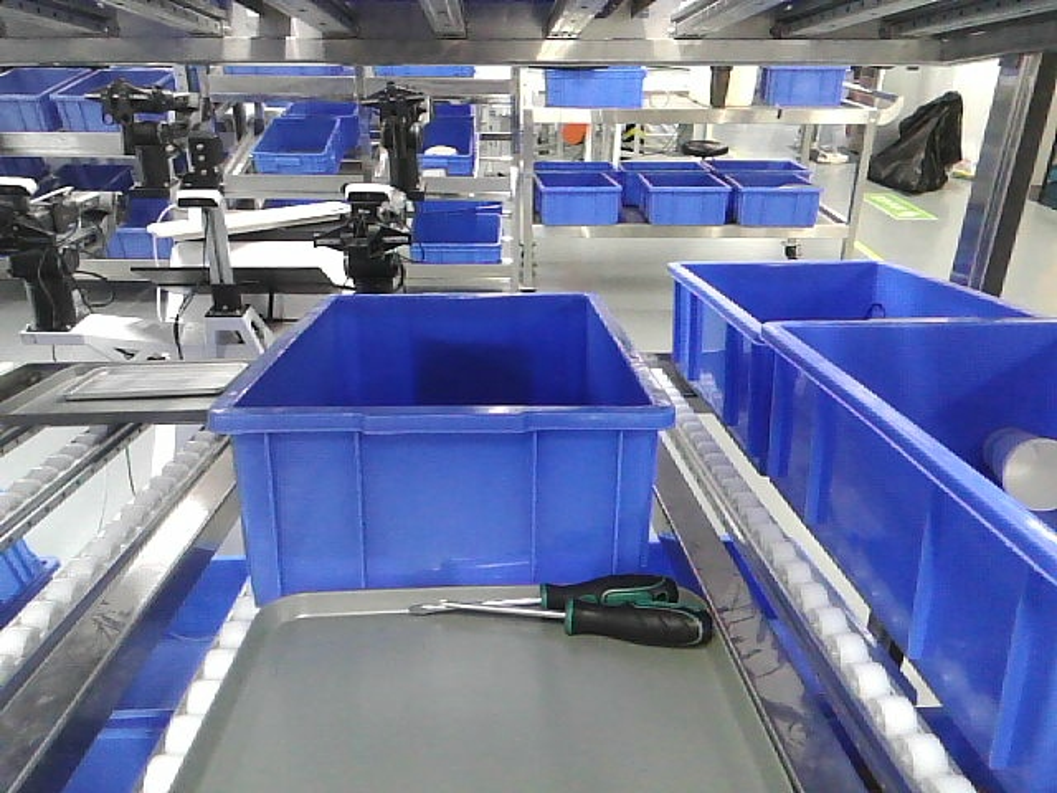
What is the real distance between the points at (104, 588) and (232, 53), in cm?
73.1
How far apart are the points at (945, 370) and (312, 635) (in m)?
0.679
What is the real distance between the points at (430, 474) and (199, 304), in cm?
134.7
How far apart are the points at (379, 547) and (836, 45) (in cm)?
94.9
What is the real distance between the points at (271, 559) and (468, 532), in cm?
15.9
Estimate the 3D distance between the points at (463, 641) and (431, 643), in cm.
2.4
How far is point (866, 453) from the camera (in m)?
0.644
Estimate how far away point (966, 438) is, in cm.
87.4
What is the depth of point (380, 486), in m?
0.636
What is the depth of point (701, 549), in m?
0.712
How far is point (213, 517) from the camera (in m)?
0.782
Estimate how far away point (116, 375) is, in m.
1.301
